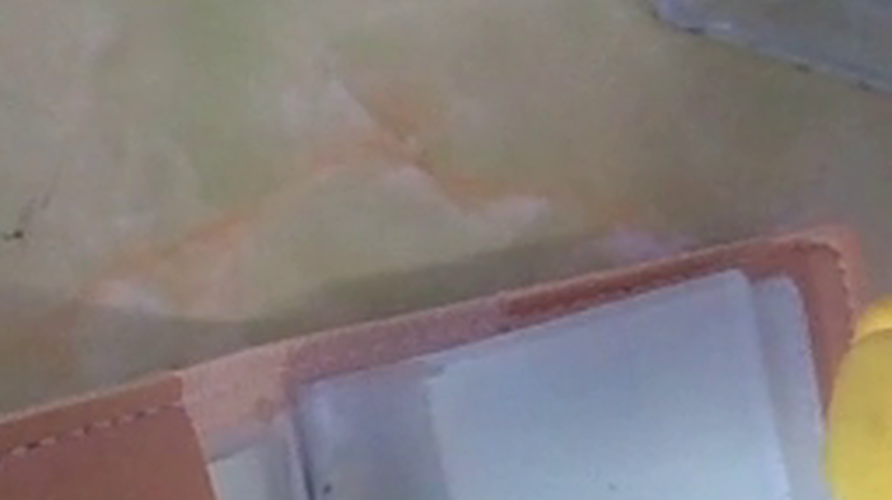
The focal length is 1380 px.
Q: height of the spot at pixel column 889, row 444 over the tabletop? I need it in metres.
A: About 0.047m
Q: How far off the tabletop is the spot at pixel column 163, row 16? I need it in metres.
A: About 0.000m
